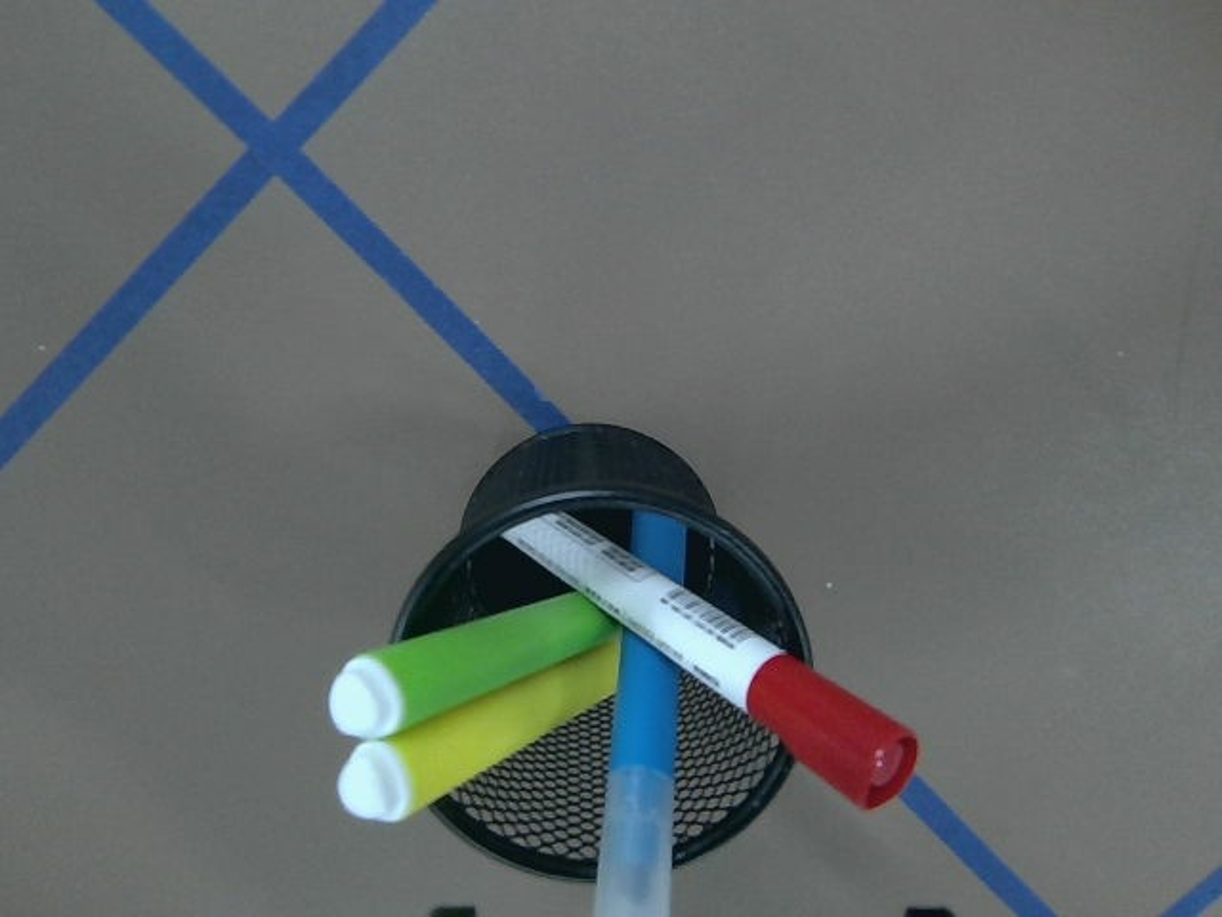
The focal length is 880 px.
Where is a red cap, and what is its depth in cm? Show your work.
Pixel: (842, 736)
Endpoints: (807, 765), (852, 696)
Apparent size = √((852 - 807)² + (765 - 696)²) = 82 px
Physical size ≈ 1.5 cm
Depth = focal length × physical size / apparent size = 880 × 1.5 / 82 = 16.1 cm
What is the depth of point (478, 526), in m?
0.18
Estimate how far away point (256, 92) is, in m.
0.24
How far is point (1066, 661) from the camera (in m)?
0.29
